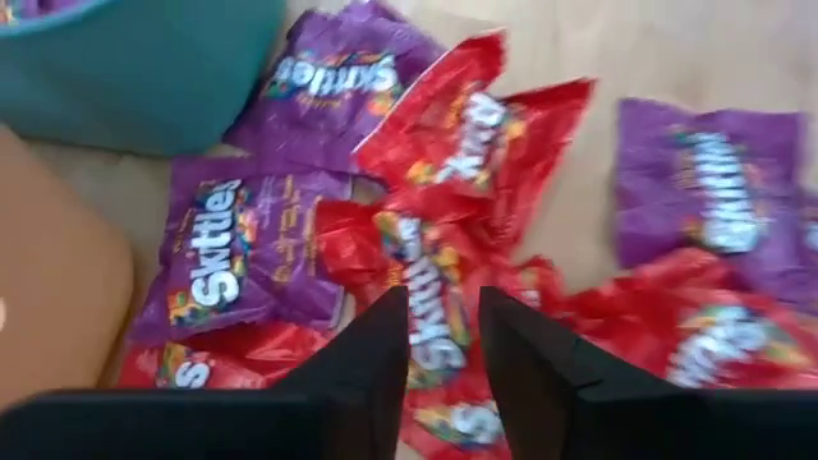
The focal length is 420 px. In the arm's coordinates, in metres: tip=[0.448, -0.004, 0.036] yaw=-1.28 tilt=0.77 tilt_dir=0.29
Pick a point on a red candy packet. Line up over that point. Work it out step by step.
Red candy packet: at (467, 138)
Where the gripper would land: (446, 321)
Error right in the image ≈ 0.011 m
Error up in the image ≈ 0.068 m
Image right, in the arm's axes = (cos(yaw), sin(yaw)) = (cos(-1.28), sin(-1.28)) = (0.287, -0.958)
Image up, in the arm's axes = (-sin(yaw), cos(yaw)) = (0.958, 0.287)
Move = error right × image right + error up × image up = 0.011 × (0.287, -0.958) + 0.068 × (0.958, 0.287) = (0.068, 0.009) m
Goal = tip + move = (0.448, -0.004) + (0.068, 0.009) = (0.516, 0.005) m
Distance to move = √(0.068² + 0.009²) = 0.069 m
Lined up before the move (within 0.02 m)? 0.069 ≥ 0.02, so no
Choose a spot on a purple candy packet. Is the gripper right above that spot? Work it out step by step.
Purple candy packet: at (243, 275)
Where the gripper would land: (446, 321)
Error right in the image ≈ -0.068 m
Error up in the image ≈ 0.018 m
Image right, in the arm's axes = (cos(yaw), sin(yaw)) = (cos(-1.28), sin(-1.28)) = (0.287, -0.958)
Image up, in the arm's axes = (-sin(yaw), cos(yaw)) = (0.958, 0.287)
Move = error right × image right + error up × image up = -0.068 × (0.287, -0.958) + 0.018 × (0.958, 0.287) = (-0.002, 0.070) m
Goal = tip + move = (0.448, -0.004) + (-0.002, 0.070) = (0.446, 0.066) m
Distance to move = √((-0.002)² + 0.070²) = 0.070 m
Lined up (within 0.02 m)? 0.070 ≥ 0.02, so no
